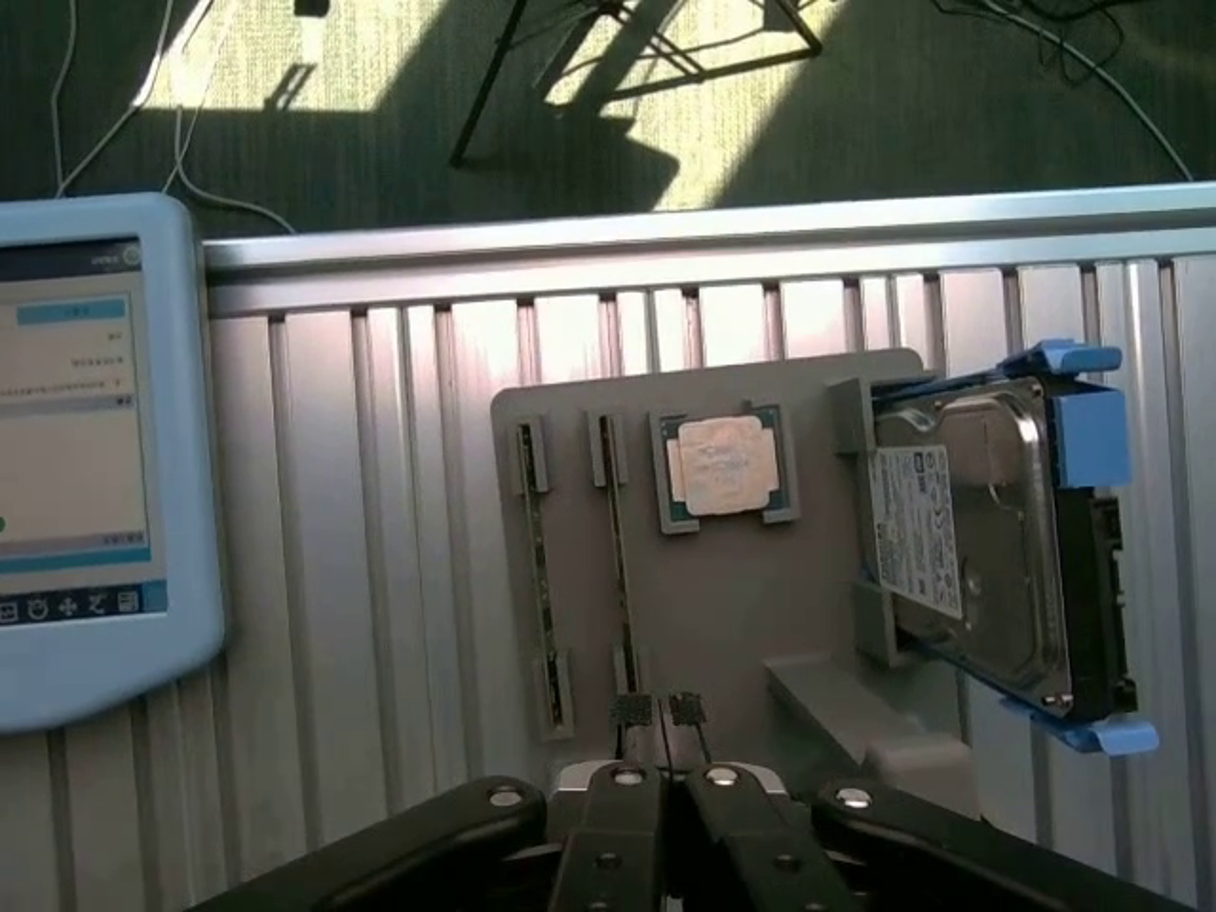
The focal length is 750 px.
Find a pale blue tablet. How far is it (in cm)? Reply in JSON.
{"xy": [111, 593], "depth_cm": 32.1}
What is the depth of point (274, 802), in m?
0.355
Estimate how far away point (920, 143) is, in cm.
120.8
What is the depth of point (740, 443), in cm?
34.1
